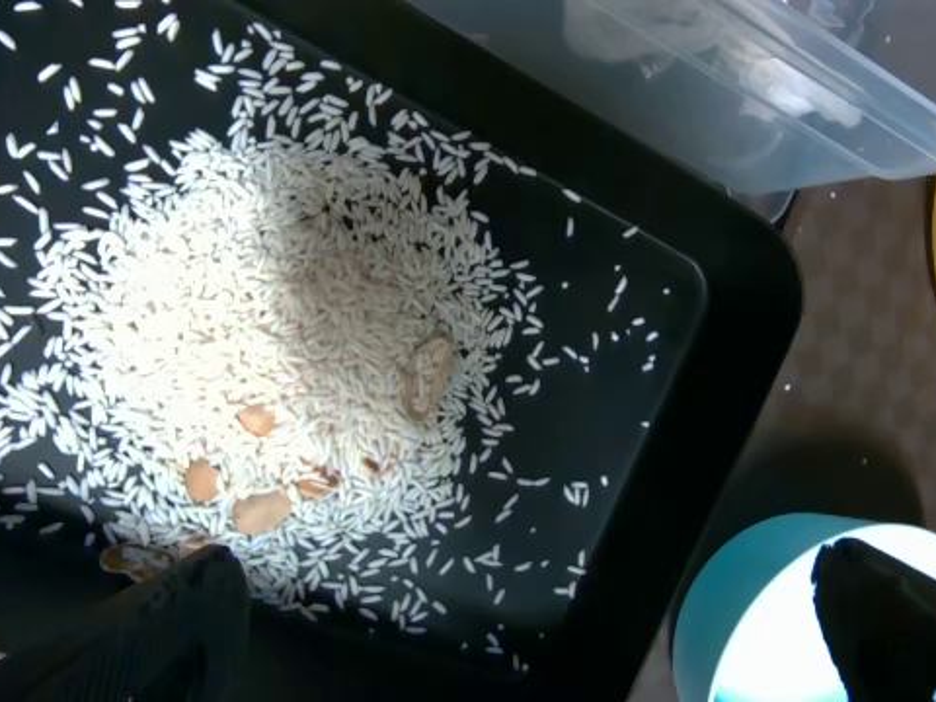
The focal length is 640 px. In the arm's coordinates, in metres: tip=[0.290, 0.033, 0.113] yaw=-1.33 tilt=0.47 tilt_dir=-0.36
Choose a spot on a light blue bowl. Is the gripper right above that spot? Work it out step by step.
Light blue bowl: at (761, 582)
Going straight down, the gripper lands at: (421, 428)
Gap right in the image ≈ 0.113 m
Gap up in the image ≈ -0.053 m
Image right, in the arm's axes = (cos(yaw), sin(yaw)) = (cos(-1.33), sin(-1.33)) = (0.238, -0.971)
Image up, in the arm's axes = (-sin(yaw), cos(yaw)) = (0.971, 0.238)
Move = gap right × image right + gap up × image up = 0.113 × (0.238, -0.971) + (-0.053) × (0.971, 0.238) = (-0.025, -0.122) m
New position = tip + move = (0.290, 0.033) + (-0.025, -0.122) = (0.265, -0.089) m
Length of the move = √((-0.025)² + (-0.122)²) = 0.125 m
Lined up (within 0.02 m)? 0.125 ≥ 0.02, so no
